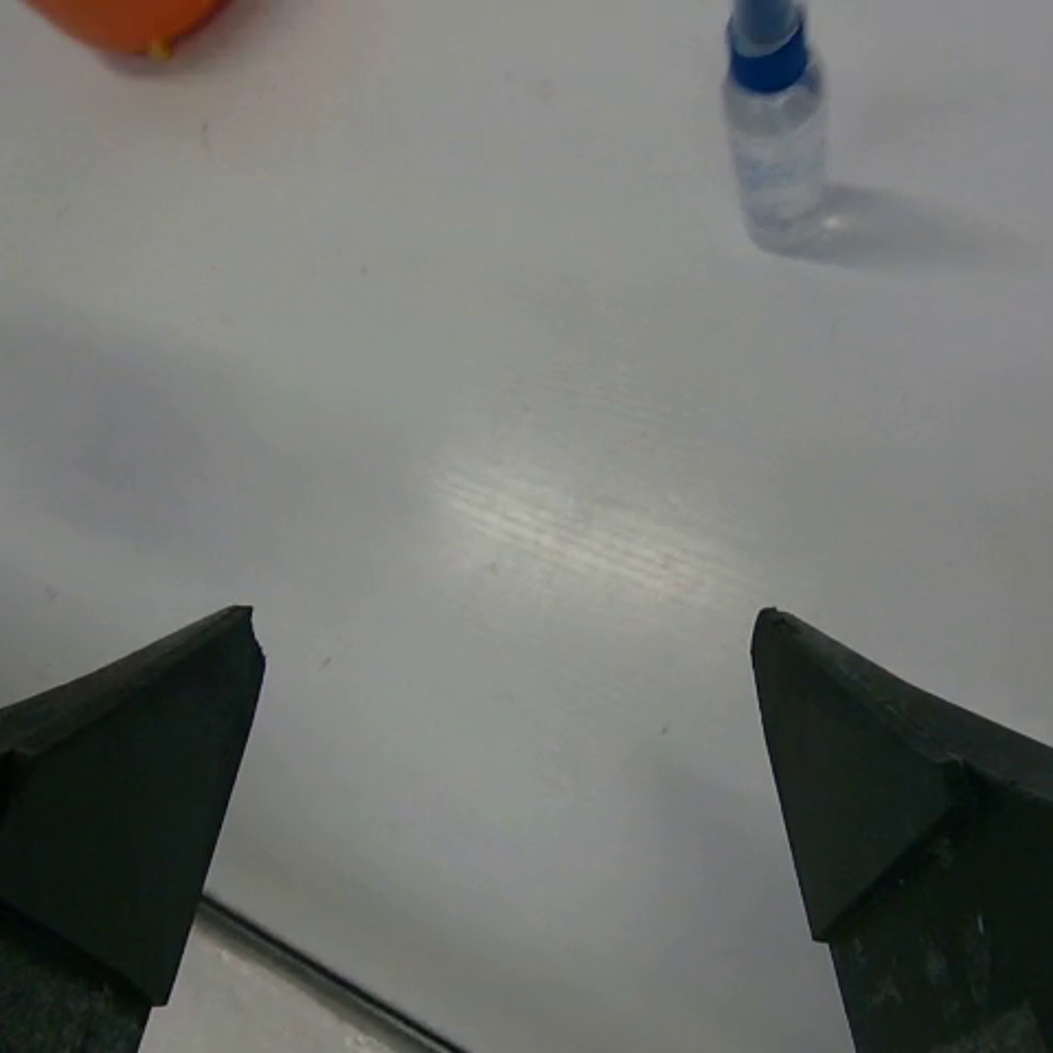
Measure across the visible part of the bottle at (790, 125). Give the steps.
Physical size ≈ 3.1 cm
Edge pixels: (727, 125), (825, 125)
Size in pixels = 825 − 727 = 98 px
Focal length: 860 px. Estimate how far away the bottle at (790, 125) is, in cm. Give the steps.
Depth = focal length × physical size ÷ size in pixels = 860 × 3.1 ÷ 98 = 27.2 cm
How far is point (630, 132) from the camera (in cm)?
36.5
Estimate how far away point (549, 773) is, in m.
0.326
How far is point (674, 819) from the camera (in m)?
0.308
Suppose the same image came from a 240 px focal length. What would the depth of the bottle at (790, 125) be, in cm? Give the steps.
Depth = focal length × physical size ÷ size in pixels = 240 × 3.1 ÷ 98 = 7.6 cm
